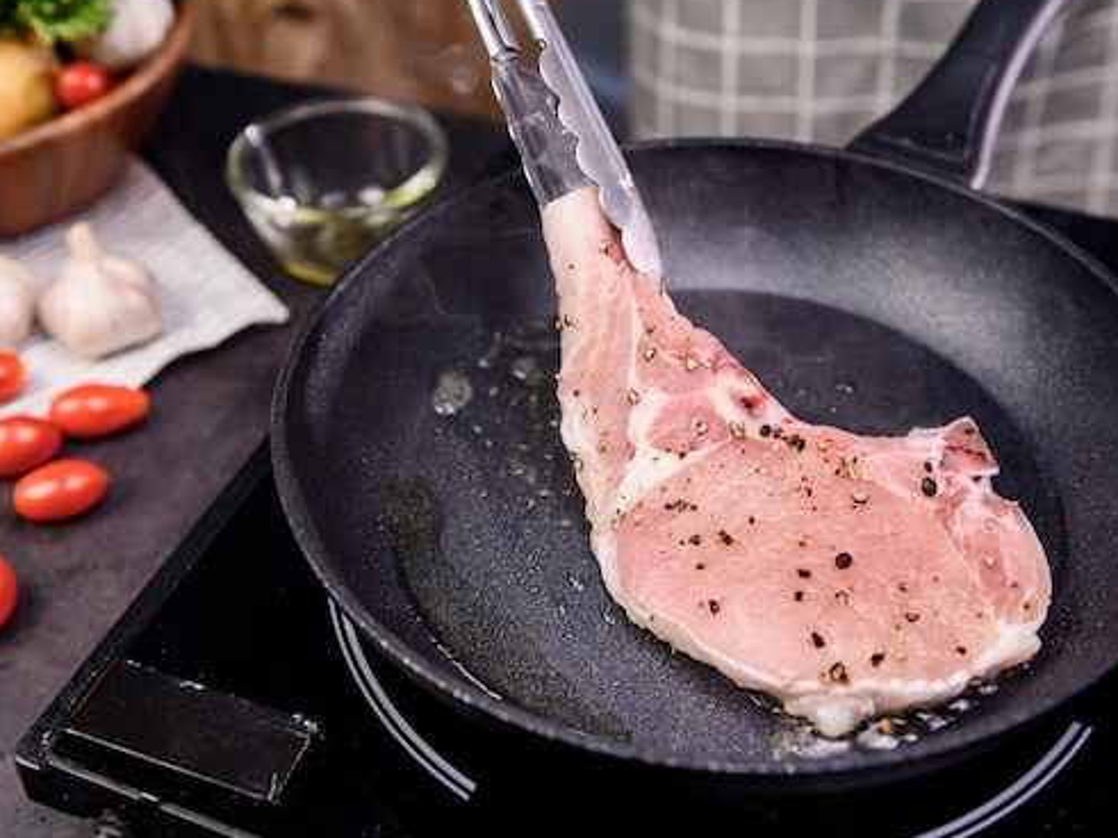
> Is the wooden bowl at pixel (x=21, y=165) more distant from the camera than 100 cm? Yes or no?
No.
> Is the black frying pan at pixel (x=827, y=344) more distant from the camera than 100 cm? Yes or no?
No.
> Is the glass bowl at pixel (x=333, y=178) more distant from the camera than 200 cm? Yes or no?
No.
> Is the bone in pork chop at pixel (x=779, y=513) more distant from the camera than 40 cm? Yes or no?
Yes.
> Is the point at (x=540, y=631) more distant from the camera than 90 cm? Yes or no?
No.
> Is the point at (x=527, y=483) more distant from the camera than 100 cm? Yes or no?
No.
